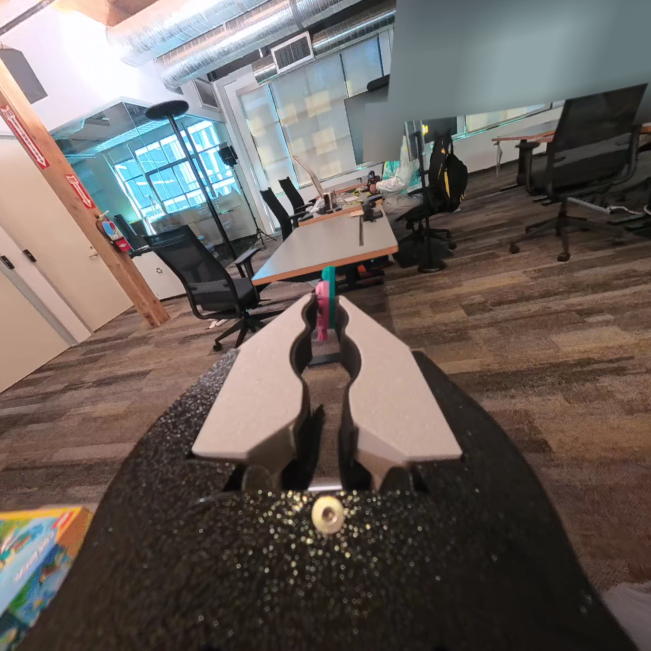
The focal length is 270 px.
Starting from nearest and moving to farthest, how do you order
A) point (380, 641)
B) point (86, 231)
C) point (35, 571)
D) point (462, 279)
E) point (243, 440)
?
point (380, 641), point (243, 440), point (35, 571), point (462, 279), point (86, 231)

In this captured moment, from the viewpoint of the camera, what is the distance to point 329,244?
160.1cm

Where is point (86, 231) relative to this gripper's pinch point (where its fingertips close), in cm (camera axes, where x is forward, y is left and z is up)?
(255.5, 237.2, 92.1)

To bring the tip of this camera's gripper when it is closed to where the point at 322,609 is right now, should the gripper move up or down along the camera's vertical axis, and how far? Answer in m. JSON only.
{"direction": "down", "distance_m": 0.056}

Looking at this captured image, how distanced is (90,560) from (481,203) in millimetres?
4809

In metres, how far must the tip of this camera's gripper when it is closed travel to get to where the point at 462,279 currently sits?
2.334

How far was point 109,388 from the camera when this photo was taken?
2272mm

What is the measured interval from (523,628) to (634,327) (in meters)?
1.931

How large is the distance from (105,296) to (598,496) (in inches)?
207.75

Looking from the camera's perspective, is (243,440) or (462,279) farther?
(462,279)

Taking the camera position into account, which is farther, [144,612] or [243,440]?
[243,440]

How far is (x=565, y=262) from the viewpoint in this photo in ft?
6.400

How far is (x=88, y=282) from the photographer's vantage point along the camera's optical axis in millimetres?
3837

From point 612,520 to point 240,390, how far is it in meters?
1.202

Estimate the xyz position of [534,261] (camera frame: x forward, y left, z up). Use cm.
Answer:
(208.8, -160.0, 48.6)

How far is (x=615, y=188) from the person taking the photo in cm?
276.1

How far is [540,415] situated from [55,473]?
2.500 m

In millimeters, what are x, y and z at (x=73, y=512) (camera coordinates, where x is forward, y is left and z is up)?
(378, 349, -258)

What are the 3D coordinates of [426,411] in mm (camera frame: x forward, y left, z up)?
(74, -27, -23)

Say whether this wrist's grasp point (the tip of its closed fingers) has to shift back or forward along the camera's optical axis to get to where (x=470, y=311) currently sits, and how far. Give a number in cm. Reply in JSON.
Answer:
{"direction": "forward", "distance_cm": 164.5}

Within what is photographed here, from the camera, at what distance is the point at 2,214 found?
3.089 m

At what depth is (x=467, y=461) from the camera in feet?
0.206

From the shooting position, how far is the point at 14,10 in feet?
9.622

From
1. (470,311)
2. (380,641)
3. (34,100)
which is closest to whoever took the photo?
(380,641)

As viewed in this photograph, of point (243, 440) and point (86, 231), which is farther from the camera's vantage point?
point (86, 231)

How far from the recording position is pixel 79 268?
377.0cm

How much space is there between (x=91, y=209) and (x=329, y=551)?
3683 millimetres
